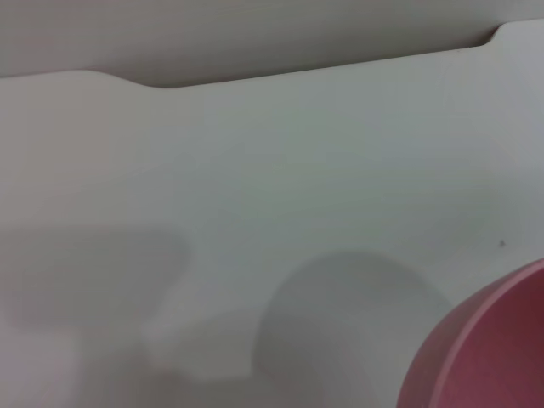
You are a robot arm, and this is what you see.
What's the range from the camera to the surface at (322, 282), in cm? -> 32.4 cm
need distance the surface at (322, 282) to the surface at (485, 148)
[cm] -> 19.0 cm
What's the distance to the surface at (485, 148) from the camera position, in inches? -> 16.3 in
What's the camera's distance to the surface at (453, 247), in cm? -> 35.9 cm
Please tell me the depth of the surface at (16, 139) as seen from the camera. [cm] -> 32.9 cm
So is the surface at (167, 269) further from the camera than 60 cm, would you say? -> nope
